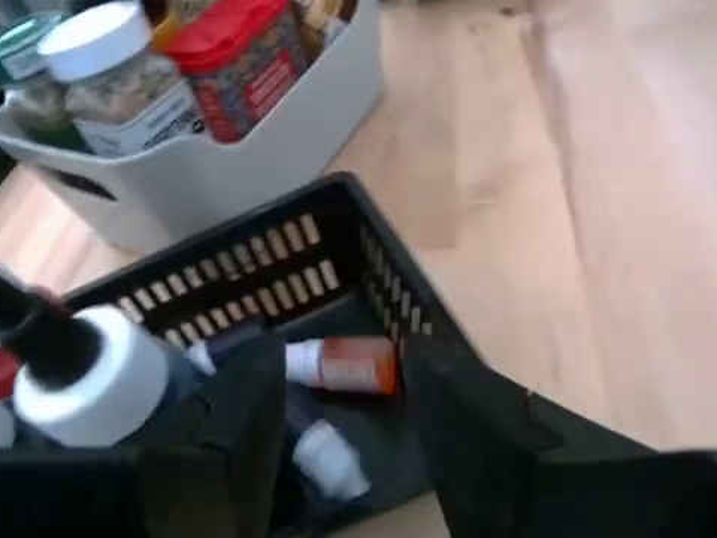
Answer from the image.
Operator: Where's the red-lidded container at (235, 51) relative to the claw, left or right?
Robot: left
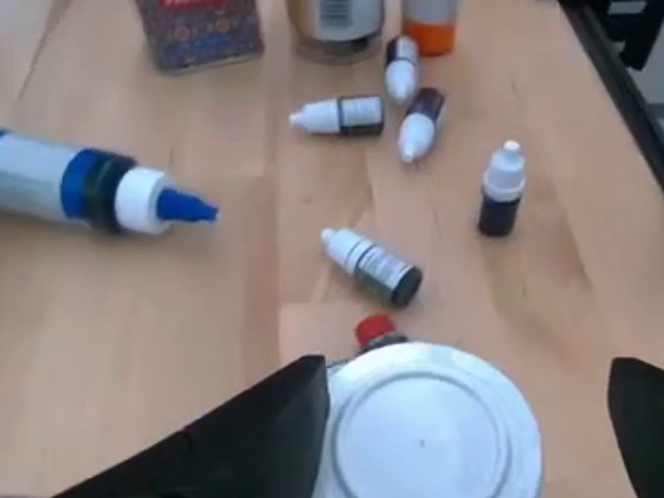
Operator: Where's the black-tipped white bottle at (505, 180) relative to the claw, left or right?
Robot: right
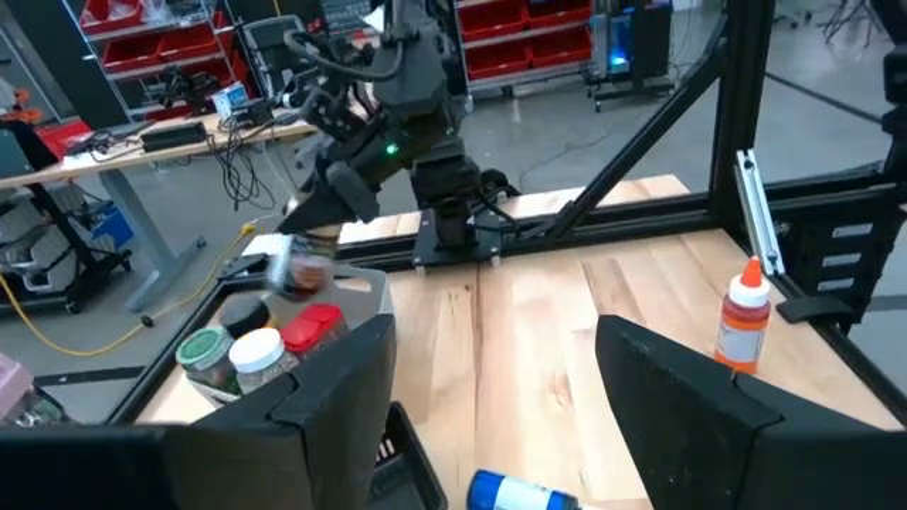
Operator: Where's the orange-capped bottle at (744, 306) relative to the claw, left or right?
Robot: right
